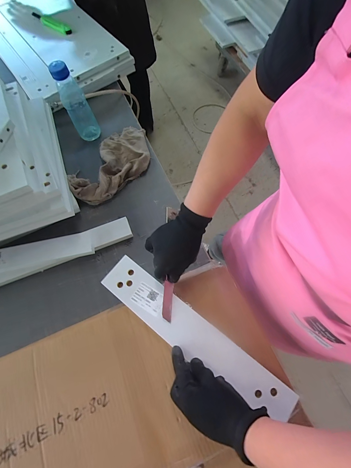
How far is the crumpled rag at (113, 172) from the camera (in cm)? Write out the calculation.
Endpoints: (73, 194), (145, 138)
Physical span ≈ 25.0 cm
Span in pixels = sqrt((145 - 73)^2 + (194 - 138)^2) = 91 px
Focal length ≈ 230 px
Distance = focal length * physical span / span in pixels = 230 * 25.0 / 91 = 63.2 cm
